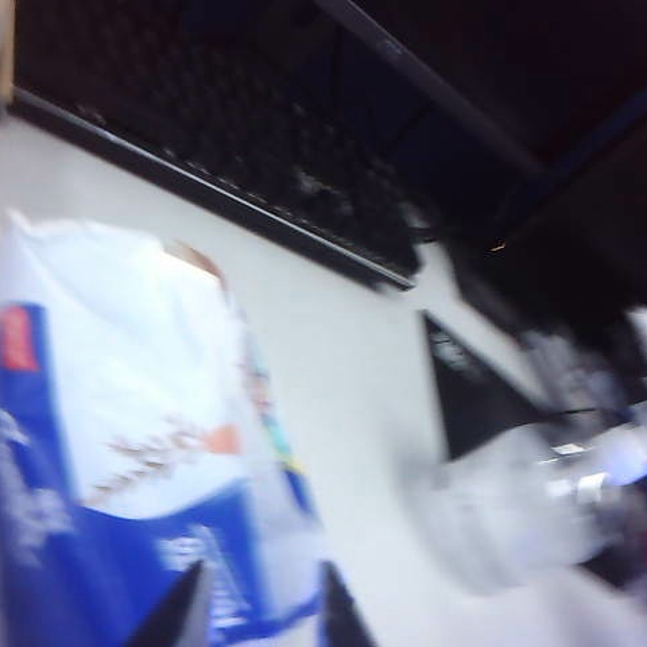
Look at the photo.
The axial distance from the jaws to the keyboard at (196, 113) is 14.0 inches.
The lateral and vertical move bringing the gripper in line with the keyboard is 3.1 inches left and 0.2 inches up.
